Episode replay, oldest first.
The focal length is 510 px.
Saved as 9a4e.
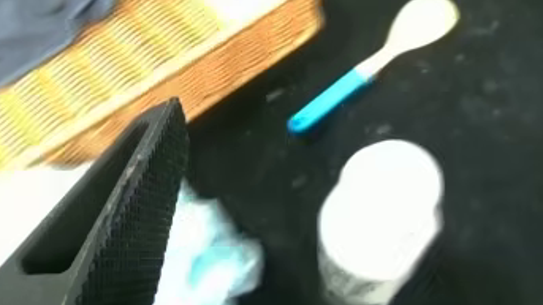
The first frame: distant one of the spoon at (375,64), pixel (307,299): the spoon at (375,64)
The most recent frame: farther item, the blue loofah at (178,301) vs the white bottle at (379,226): the blue loofah
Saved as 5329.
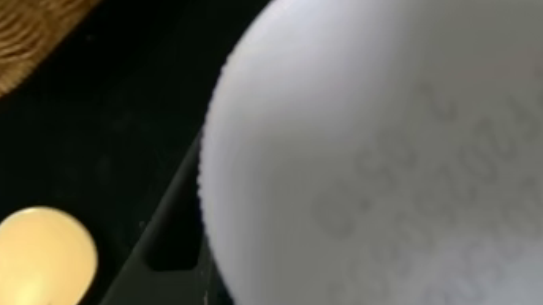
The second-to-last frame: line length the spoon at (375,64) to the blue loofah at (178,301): 24 cm
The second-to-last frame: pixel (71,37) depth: 44 cm
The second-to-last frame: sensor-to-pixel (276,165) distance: 38 cm
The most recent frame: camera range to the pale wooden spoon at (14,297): 20 cm
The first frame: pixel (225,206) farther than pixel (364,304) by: 8 cm
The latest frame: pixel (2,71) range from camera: 22 cm
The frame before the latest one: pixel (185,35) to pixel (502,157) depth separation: 7 cm
